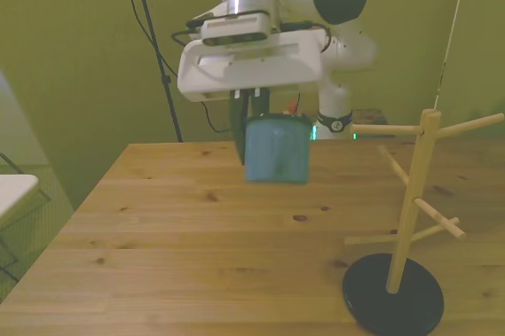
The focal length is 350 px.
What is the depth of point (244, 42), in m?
0.468
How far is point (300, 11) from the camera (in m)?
0.521
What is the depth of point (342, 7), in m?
0.496
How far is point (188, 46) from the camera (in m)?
0.481
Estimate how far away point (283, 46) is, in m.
0.456
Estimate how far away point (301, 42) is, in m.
0.448
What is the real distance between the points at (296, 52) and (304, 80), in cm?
3.6
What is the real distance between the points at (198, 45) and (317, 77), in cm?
17.4
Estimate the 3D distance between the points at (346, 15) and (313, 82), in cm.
13.5
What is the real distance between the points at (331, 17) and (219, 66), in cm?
18.5
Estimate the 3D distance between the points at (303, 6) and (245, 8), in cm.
10.8
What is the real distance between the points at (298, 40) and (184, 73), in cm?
16.3
